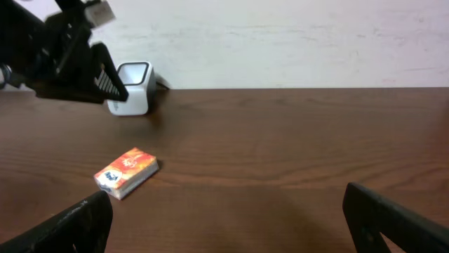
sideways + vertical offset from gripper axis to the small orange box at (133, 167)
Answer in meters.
left 0.125 m, down 0.113 m
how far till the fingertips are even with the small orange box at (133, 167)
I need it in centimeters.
19.0 cm
